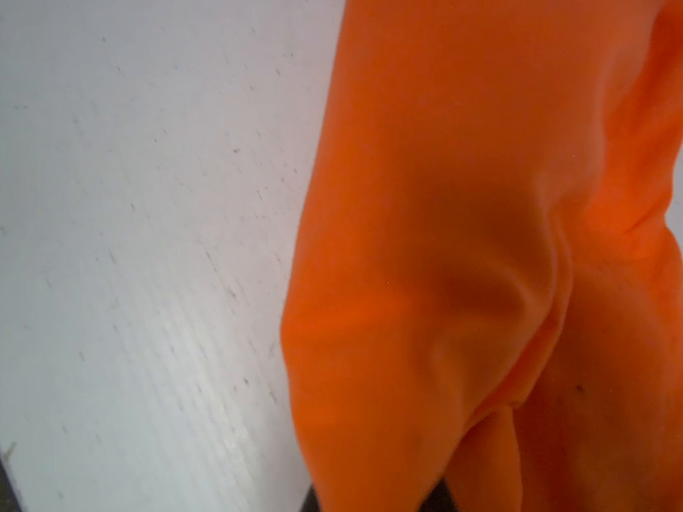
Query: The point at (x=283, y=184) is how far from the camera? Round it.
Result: 13 cm
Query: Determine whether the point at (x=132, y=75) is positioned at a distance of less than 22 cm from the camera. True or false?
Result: true
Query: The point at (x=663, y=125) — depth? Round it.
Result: 13 cm
